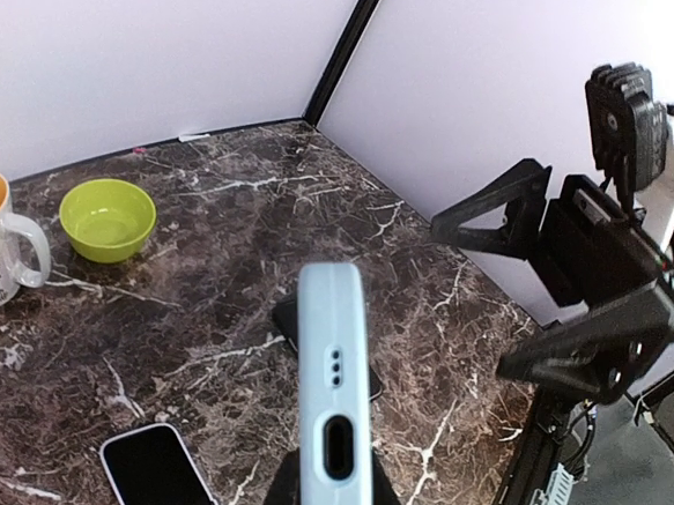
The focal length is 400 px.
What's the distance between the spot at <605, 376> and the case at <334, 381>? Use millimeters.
141
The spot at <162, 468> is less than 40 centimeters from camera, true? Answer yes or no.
Yes.
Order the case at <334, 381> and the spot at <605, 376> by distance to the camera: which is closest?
case at <334, 381>
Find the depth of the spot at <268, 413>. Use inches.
14.6
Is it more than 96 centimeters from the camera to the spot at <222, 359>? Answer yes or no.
No.
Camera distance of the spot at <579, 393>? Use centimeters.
14.9
